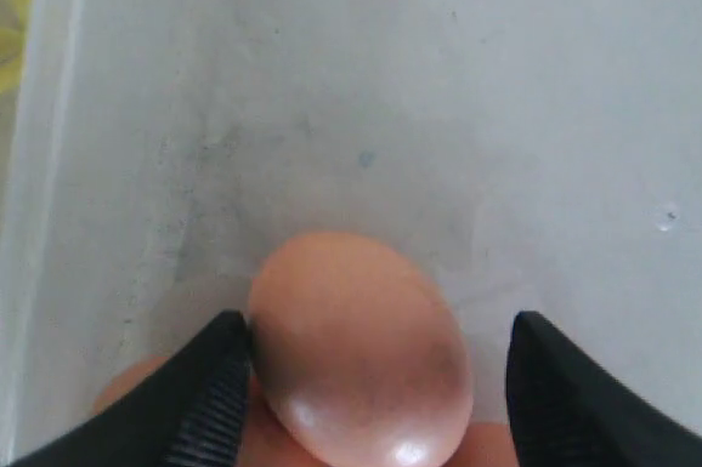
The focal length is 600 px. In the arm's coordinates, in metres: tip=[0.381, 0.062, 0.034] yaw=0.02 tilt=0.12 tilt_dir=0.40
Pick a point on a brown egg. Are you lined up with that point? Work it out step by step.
Brown egg: at (358, 357)
Where the gripper would land: (384, 353)
Gap right in the image ≈ -0.006 m
Gap up in the image ≈ 0.005 m
Image right, in the arm's axes = (cos(yaw), sin(yaw)) = (cos(0.02), sin(0.02)) = (1.000, 0.020)
Image up, in the arm's axes = (-sin(yaw), cos(yaw)) = (-0.020, 1.000)
Move = gap right × image right + gap up × image up = -0.006 × (1.000, 0.020) + 0.005 × (-0.020, 1.000) = (-0.006, 0.005) m
Goal = tip + move = (0.381, 0.062) + (-0.006, 0.005) = (0.375, 0.067) m
Length of the move = √((-0.006)² + 0.005²) = 0.008 m
Lined up (within 0.02 m)? 0.008 < 0.02, so yes
